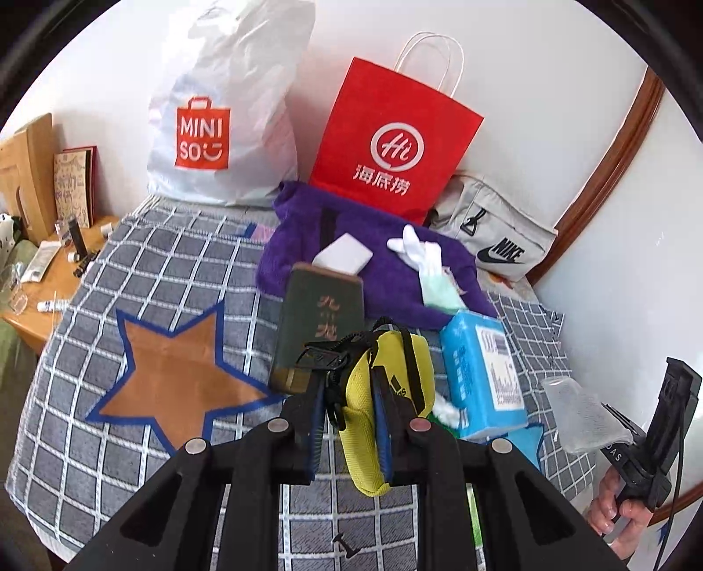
- Compare point <436, 439> with point <196, 405>: which one is closer to the camera?
- Point <436, 439>.
- Straight-line distance, point <316, 77> to point <436, 439> in cm?
- About 52.6 centimeters.
- Work out which of point <316, 77> and point <361, 471> is closer to the camera.
- Point <361, 471>.
- Estimate depth: point <366, 162>. In cm, please.
- About 38.7 centimeters.
- Taking 92 centimeters as the threshold, is point <363, 208> beyond it from the camera? Reply YES or NO.
- NO.
